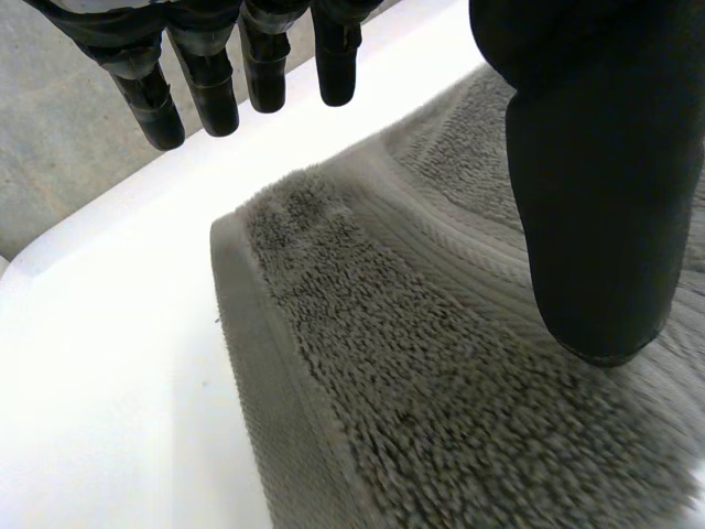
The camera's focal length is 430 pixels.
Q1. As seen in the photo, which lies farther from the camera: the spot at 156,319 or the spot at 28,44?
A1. The more distant is the spot at 28,44.

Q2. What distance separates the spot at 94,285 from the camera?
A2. About 33.9 cm from the camera.

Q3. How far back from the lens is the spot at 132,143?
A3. It's about 52.4 cm away.

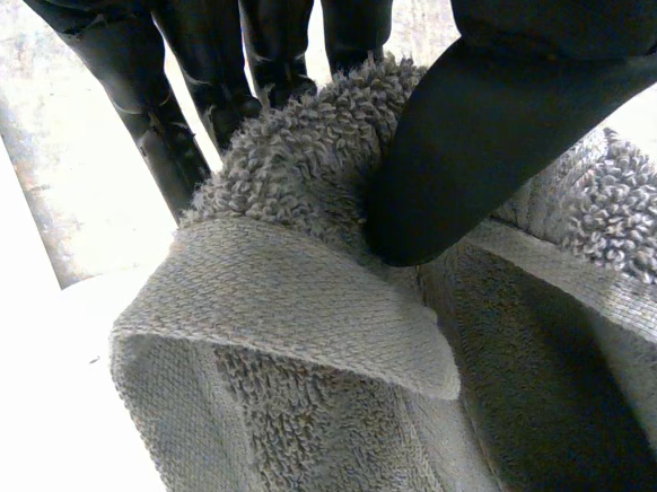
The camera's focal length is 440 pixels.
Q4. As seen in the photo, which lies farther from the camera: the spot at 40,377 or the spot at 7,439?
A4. The more distant is the spot at 40,377.

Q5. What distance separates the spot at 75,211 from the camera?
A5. About 60.9 cm from the camera.

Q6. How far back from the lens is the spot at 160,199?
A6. It's about 62.1 cm away.

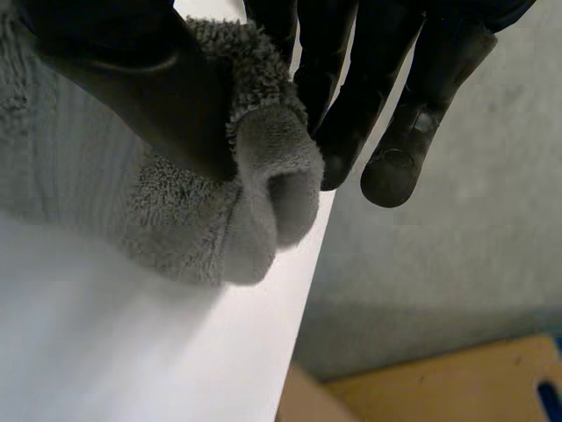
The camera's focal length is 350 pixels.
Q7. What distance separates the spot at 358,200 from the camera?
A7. About 71.4 cm from the camera.

